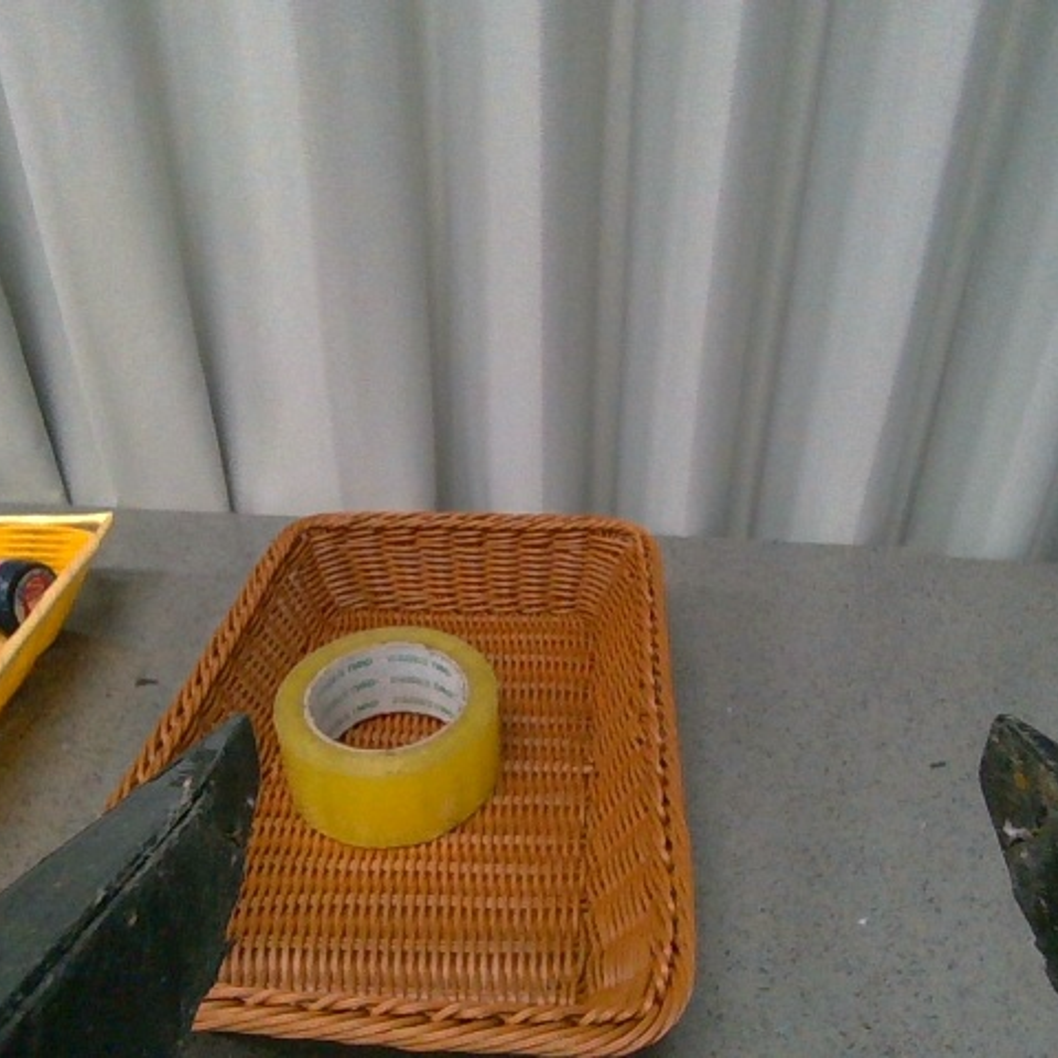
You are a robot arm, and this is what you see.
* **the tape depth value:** 0.401 meters.
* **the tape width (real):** 0.104 meters.
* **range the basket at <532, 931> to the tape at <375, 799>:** 0.091 meters.
